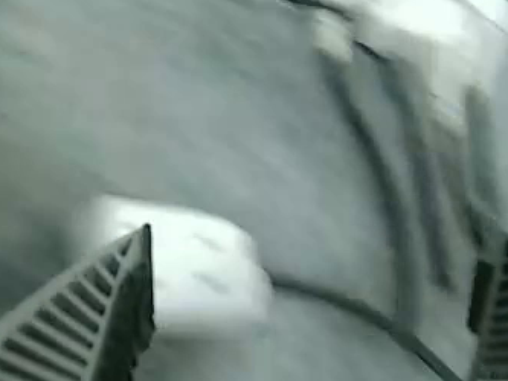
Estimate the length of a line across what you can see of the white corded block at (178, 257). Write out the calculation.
Physical size ~ 3.5 cm
Endpoints: (166, 332), (186, 209)
Apparent size = sqrt((186 - 166)**2 + (332 - 209)**2) = 125 px
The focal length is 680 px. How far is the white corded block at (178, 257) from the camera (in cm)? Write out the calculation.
Depth = focal length * physical size / apparent size = 680 * 3.5 / 125 = 19.0 cm
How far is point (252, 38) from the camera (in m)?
0.28
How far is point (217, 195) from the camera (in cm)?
23.5
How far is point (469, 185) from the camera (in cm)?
35.1
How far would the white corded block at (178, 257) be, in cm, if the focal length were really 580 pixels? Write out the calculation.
Depth = focal length * physical size / apparent size = 580 * 3.5 / 125 = 16.2 cm
